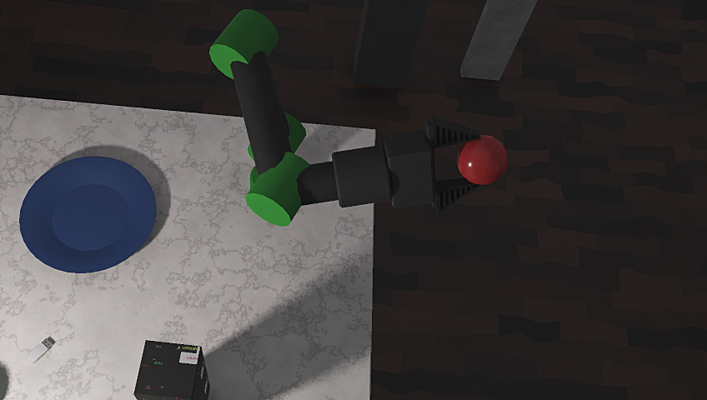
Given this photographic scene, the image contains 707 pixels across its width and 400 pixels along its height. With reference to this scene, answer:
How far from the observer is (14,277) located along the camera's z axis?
3.829ft

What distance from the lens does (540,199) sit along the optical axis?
2.311 meters

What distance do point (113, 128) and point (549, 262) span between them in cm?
139.4

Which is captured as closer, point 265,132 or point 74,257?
point 265,132

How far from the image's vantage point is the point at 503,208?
227.9 centimetres

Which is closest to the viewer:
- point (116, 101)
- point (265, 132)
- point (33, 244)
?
point (265, 132)

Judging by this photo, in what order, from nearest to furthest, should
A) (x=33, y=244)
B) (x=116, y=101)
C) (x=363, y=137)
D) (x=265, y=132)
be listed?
(x=265, y=132), (x=33, y=244), (x=363, y=137), (x=116, y=101)

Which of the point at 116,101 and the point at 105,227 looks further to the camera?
the point at 116,101

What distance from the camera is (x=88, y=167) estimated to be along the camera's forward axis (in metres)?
1.258

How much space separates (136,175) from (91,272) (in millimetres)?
187

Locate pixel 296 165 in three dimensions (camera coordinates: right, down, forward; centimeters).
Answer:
(-7.2, -4.4, 92.9)

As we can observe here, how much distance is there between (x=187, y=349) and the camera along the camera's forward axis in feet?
3.060

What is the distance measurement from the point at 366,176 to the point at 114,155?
57.9cm

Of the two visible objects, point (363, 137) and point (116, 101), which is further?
point (116, 101)

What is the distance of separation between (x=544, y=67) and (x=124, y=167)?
173.6 centimetres

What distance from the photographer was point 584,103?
2514 mm

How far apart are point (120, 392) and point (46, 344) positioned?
13.7 cm

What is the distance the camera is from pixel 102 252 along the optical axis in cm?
119.6

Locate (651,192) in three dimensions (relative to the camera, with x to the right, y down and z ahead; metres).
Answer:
(0.966, -0.026, 2.375)

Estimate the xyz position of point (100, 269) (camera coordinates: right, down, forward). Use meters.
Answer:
(-0.404, 0.111, 1.169)

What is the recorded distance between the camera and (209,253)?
1226 millimetres

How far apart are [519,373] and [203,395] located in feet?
3.988

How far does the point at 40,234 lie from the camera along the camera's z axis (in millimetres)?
1194
